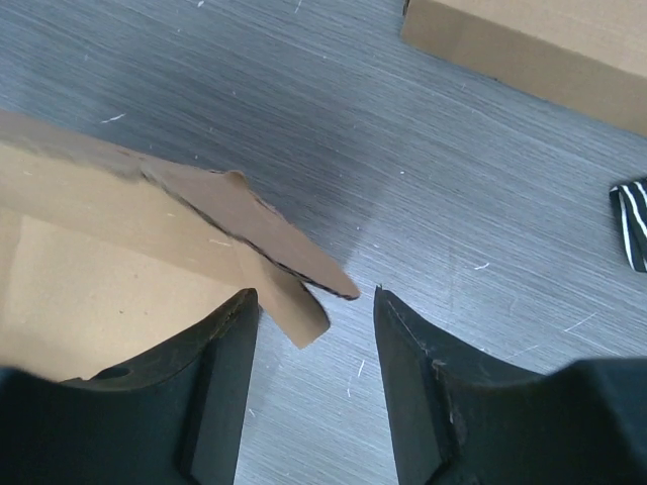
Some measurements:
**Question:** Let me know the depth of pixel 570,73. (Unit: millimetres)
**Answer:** Roughly 259 millimetres

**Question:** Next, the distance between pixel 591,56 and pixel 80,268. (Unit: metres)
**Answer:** Roughly 0.437 metres

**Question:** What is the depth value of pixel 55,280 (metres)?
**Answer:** Roughly 0.381 metres

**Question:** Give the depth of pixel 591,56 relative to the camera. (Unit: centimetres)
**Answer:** Roughly 23.8 centimetres

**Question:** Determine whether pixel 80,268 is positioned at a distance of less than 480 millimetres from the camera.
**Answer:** Yep

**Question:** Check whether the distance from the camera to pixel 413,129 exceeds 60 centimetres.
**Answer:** Nope

